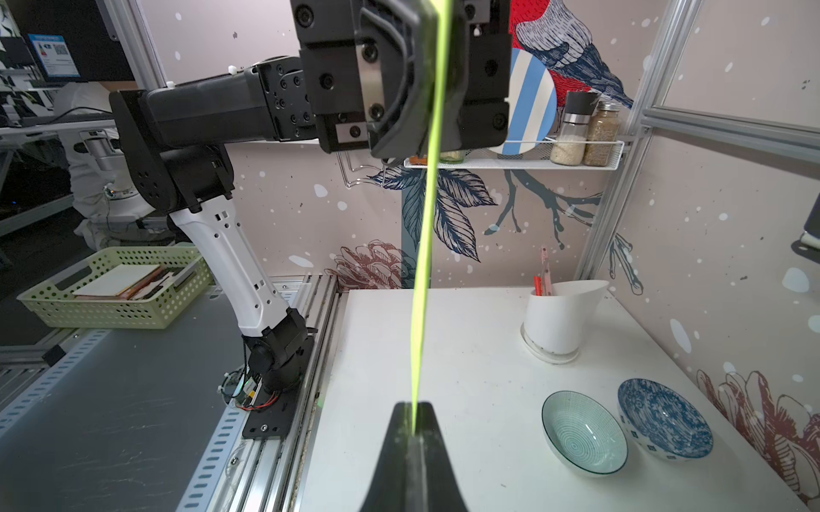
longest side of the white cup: 16.4 cm
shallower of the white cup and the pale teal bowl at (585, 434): The pale teal bowl
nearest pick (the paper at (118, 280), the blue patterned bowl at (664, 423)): The blue patterned bowl
